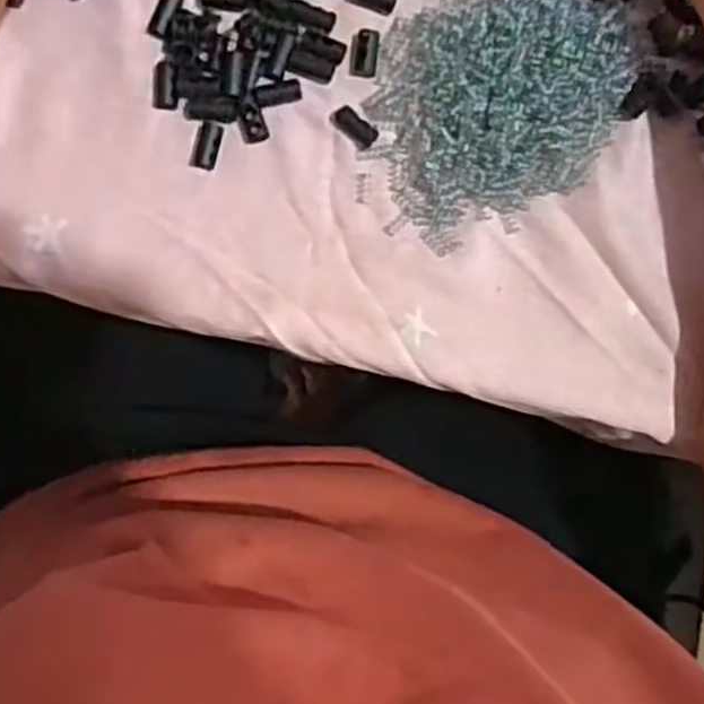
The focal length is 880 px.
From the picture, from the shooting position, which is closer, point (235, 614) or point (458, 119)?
point (235, 614)

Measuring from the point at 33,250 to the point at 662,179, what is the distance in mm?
264

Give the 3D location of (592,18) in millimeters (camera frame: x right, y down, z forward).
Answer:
(99, -136, 349)

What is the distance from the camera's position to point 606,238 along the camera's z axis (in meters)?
0.362

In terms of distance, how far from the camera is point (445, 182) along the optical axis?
1.186 ft

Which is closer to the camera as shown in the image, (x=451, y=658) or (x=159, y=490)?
(x=451, y=658)

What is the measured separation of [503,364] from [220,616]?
0.493 ft

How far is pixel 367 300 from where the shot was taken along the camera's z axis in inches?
14.66

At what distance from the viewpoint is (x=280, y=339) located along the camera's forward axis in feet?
1.229

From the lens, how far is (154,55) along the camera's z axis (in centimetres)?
37.6

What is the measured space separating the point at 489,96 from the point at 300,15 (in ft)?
0.286

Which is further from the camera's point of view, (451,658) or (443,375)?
(443,375)

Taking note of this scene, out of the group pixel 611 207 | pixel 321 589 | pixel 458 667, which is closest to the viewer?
pixel 458 667

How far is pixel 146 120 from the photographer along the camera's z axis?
0.377 metres

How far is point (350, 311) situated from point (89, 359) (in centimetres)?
22.6

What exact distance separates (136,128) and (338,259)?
100 millimetres

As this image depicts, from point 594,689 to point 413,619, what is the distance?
0.216 ft

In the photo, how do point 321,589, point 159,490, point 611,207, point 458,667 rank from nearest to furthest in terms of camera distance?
point 458,667 → point 321,589 → point 611,207 → point 159,490

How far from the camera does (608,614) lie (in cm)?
32.4

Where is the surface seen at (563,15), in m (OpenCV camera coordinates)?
(0.086, -0.137, 0.349)

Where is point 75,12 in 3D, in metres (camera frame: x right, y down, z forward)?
(-0.113, -0.141, 0.380)

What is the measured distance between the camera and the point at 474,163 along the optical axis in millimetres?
357

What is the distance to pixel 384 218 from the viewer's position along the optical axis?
1.219 feet
